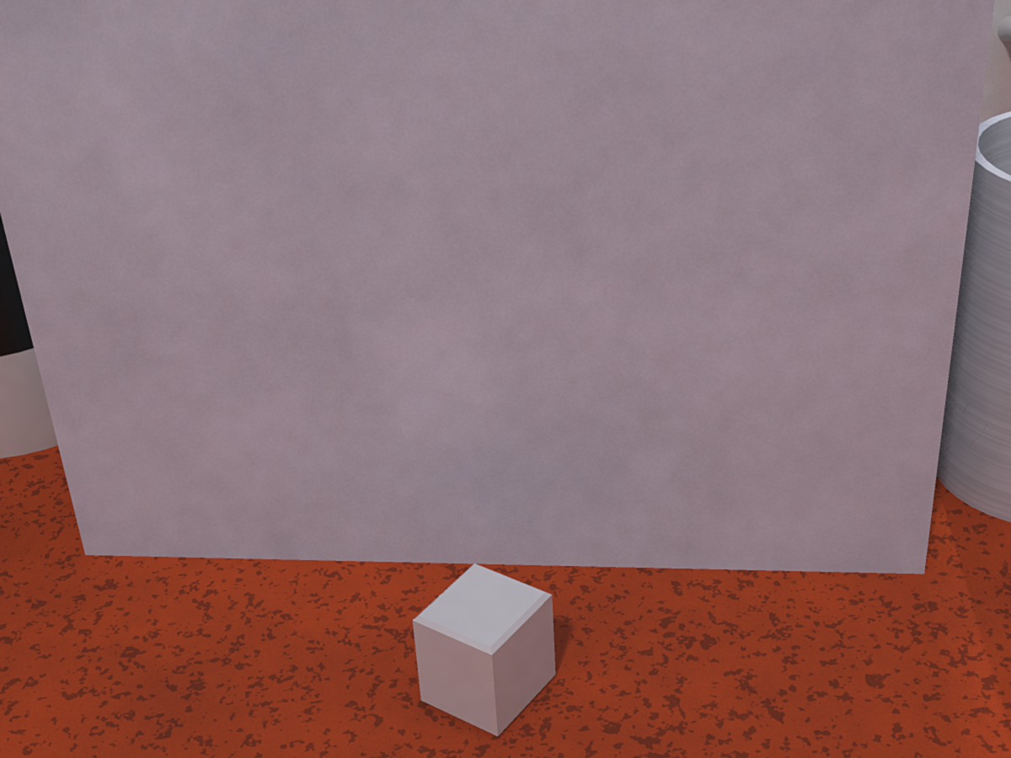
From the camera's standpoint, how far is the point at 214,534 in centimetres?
46.6

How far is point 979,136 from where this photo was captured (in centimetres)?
44.6

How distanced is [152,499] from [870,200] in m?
0.232

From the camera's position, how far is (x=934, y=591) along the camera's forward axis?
440mm

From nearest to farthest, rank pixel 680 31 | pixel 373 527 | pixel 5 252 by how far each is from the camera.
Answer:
pixel 680 31 < pixel 373 527 < pixel 5 252

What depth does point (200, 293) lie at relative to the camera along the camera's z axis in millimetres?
421

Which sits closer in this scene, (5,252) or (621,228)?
(621,228)

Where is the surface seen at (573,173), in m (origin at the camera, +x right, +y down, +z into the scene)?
(0.018, -0.054, 0.390)

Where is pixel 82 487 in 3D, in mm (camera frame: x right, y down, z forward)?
(-130, 33, 461)

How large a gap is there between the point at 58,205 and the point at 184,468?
0.090 metres

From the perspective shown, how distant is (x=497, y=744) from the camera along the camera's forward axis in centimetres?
39.6

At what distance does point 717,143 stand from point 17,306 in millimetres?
250

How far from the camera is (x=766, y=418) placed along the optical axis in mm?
424

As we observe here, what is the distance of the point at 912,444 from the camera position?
0.424 meters

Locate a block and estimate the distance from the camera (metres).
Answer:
(485, 648), 0.384 metres

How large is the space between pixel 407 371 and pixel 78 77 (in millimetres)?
119

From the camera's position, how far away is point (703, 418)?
426 mm

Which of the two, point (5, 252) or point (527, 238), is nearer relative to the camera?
point (527, 238)
